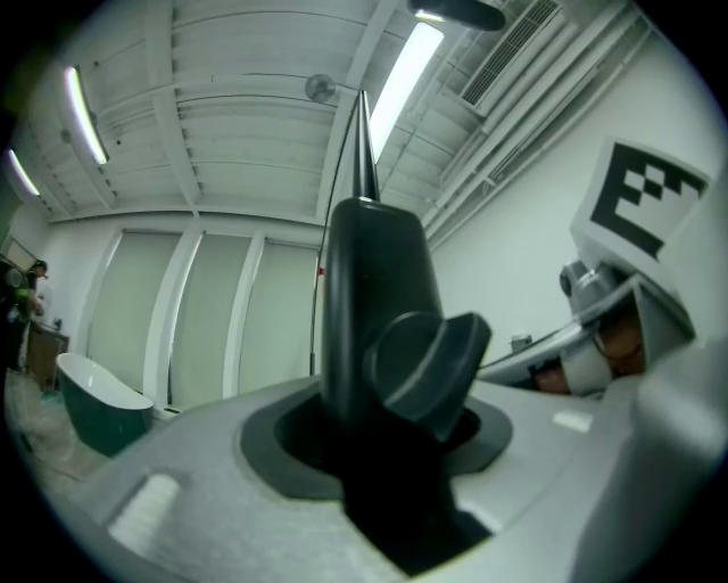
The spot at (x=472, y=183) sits 123 centimetres from the camera.
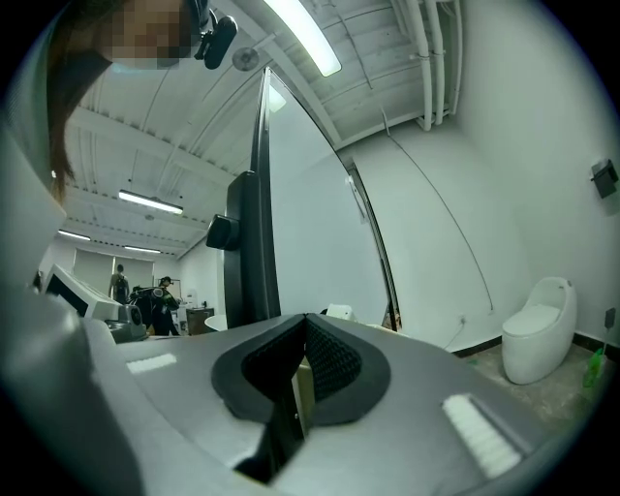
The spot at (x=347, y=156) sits 164 centimetres from the camera.
